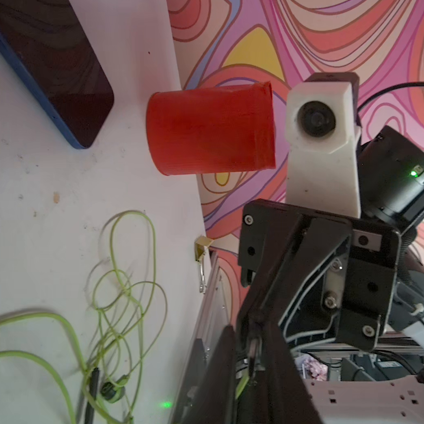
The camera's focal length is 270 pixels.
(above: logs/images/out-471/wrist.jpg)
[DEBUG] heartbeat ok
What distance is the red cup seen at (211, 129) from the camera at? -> 323 millimetres
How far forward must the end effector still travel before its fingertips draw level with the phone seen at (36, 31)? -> 134 millimetres
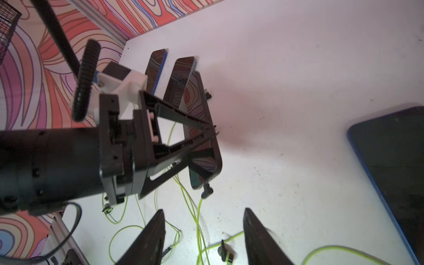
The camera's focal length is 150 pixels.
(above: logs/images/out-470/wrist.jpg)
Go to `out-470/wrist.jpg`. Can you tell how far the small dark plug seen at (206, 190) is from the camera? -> 170 millimetres
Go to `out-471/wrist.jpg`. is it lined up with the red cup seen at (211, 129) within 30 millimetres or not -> no
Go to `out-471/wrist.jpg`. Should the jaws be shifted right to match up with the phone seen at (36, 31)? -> no
